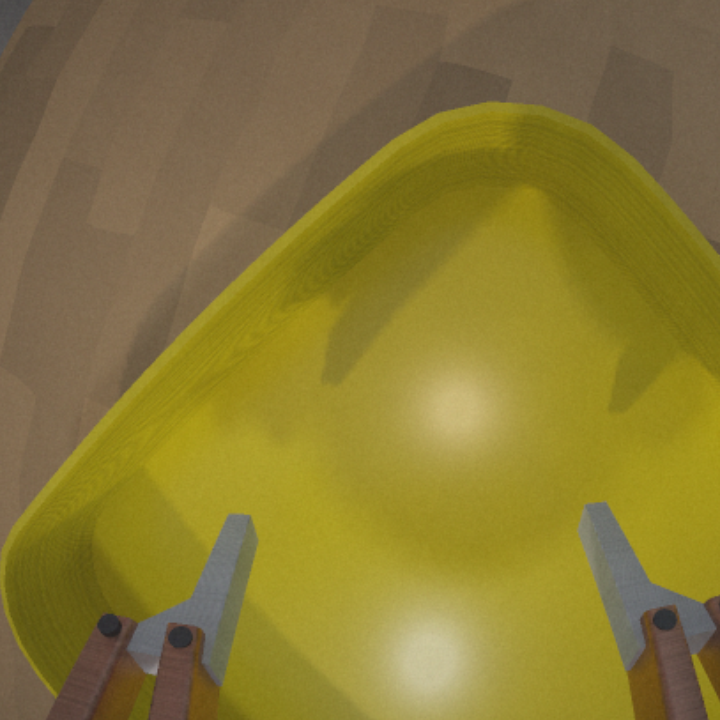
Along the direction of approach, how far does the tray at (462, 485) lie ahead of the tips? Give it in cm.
2.3 cm.
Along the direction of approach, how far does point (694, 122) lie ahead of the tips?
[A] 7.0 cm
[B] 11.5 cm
[A]
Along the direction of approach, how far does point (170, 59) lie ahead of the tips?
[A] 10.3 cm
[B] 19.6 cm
[A]
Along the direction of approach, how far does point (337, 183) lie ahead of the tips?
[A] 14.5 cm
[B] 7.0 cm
[B]
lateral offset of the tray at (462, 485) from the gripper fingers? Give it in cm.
Right: 1.2 cm.
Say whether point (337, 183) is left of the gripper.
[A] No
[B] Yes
[B]
